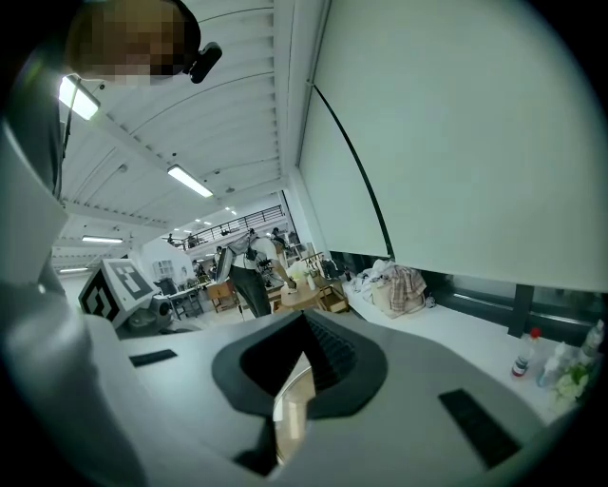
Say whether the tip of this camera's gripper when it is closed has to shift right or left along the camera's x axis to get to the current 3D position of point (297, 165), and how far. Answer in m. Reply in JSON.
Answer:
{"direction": "left", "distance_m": 0.130}

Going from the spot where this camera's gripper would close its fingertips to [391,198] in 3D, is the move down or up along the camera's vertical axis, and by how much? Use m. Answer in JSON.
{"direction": "up", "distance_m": 0.327}

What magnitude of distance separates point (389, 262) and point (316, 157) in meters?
1.60

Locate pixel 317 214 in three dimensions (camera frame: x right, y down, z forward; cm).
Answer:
(26.3, -49.5, 273.5)

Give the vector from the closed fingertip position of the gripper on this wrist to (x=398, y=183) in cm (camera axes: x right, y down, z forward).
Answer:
(57.1, -39.3, 62.7)

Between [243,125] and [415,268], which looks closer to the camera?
[415,268]

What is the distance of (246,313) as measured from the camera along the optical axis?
2.87 meters

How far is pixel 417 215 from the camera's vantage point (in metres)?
0.67

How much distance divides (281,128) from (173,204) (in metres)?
3.19

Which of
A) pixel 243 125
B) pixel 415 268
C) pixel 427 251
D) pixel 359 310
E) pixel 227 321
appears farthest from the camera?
pixel 227 321

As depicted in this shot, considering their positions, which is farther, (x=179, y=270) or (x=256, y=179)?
(x=179, y=270)

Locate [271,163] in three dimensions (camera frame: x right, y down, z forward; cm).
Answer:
(-74.3, -173.6, 296.6)

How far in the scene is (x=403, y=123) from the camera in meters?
0.52

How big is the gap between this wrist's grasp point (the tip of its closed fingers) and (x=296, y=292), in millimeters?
1923

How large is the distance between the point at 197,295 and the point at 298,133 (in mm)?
4941

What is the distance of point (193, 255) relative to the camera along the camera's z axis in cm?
417.5

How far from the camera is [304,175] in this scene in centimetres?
271.9

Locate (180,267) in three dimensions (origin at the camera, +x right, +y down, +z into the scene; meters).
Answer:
(-4.367, 0.975, 4.068)

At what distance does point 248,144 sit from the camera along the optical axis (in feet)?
6.97

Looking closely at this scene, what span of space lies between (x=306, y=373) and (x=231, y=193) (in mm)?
4258

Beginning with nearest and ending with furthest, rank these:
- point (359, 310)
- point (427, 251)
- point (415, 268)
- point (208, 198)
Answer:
point (427, 251), point (415, 268), point (359, 310), point (208, 198)

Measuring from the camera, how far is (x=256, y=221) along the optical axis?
14.641 feet

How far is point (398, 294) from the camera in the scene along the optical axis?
0.79m

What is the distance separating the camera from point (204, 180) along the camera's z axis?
2600 mm

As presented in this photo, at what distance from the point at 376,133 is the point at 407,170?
323 mm

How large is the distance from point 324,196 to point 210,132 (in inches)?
76.46

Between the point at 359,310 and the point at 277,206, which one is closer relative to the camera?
the point at 359,310
